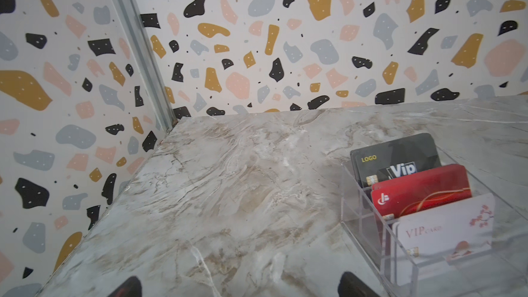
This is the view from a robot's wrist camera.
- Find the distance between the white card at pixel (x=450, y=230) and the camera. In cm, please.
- roughly 16.3cm
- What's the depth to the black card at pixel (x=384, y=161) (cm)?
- roughly 20.1cm
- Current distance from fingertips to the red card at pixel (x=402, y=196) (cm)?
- roughly 17.3cm
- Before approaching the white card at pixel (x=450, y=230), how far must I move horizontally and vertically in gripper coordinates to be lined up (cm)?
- 17.3cm to the right; 2.4cm down
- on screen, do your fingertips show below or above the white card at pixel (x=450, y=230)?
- below
